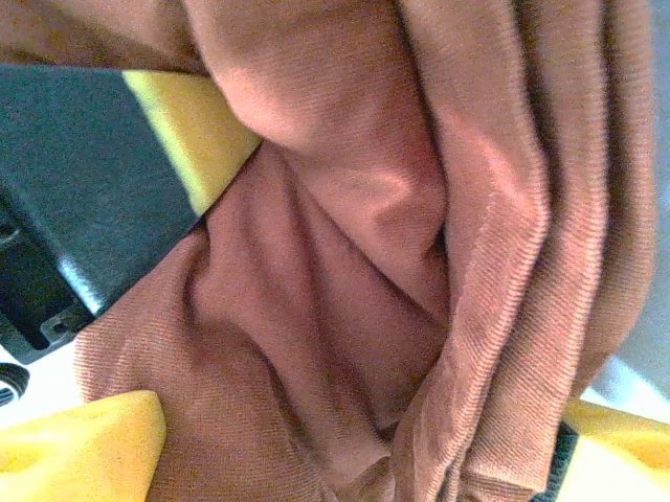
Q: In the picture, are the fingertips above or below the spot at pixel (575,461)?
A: above
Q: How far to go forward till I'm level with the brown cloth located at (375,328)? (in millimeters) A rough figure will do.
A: about 15 mm
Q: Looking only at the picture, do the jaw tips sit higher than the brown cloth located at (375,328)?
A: no
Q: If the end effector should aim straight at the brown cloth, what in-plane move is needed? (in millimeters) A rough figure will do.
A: right: 9 mm, up: 12 mm
